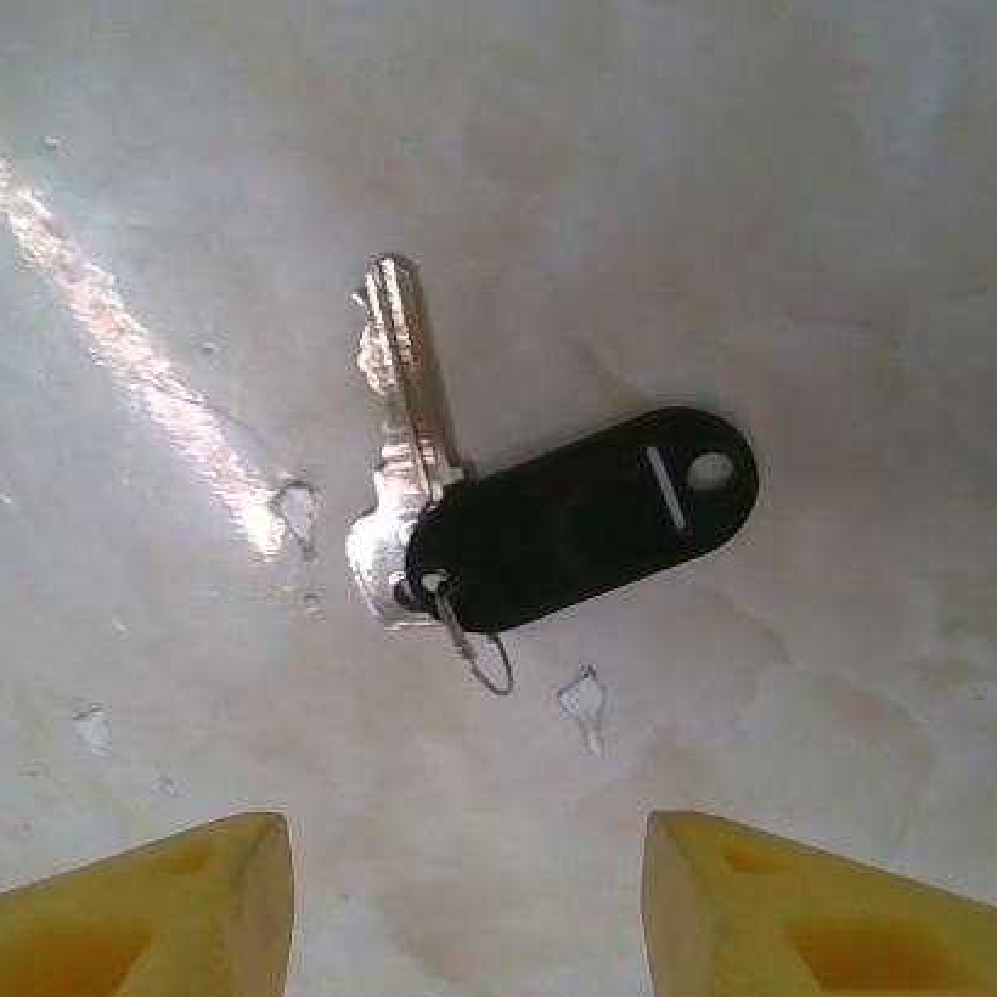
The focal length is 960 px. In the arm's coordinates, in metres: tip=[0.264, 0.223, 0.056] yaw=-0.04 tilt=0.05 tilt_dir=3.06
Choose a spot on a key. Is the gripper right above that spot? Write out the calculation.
Key: at (404, 426)
Spot straight below the gripper: (482, 604)
Gap right in the picture ~ -0.011 m
Gap up in the picture ~ 0.026 m
Picture right, in the arm's axes = (cos(yaw), sin(yaw)) = (cos(-0.04), sin(-0.04)) = (0.999, -0.040)
Picture up, in the arm's axes = (-sin(yaw), cos(yaw)) = (0.040, 0.999)
Move = gap right * picture right + gap up * picture up = -0.011 * (0.999, -0.040) + 0.026 * (0.040, 0.999) = (-0.010, 0.026) m
Target = tip + move = (0.264, 0.223) + (-0.010, 0.026) = (0.254, 0.249) m
Distance to move = sqrt((-0.010)**2 + 0.026**2) = 0.028 m
Lined up (within 0.02 m)? 0.028 >= 0.02, so no
